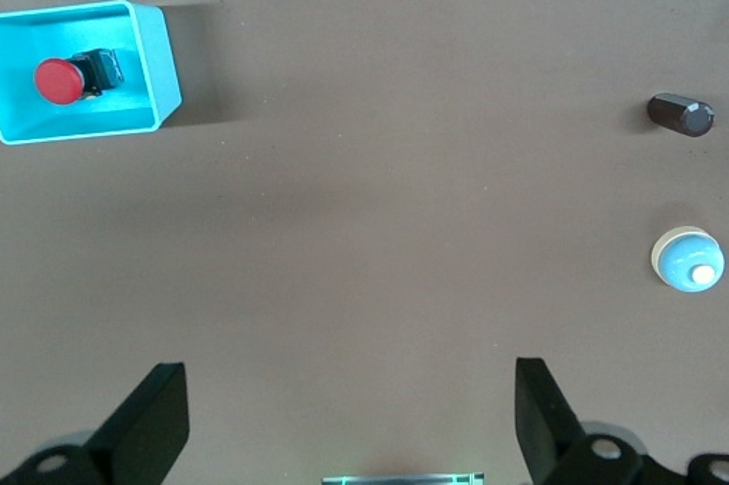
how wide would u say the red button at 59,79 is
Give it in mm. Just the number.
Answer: 40
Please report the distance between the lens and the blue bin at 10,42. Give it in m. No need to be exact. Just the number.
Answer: 0.48
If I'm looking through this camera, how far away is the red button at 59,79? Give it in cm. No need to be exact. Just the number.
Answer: 45
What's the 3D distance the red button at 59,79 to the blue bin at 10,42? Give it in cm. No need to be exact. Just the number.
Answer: 8
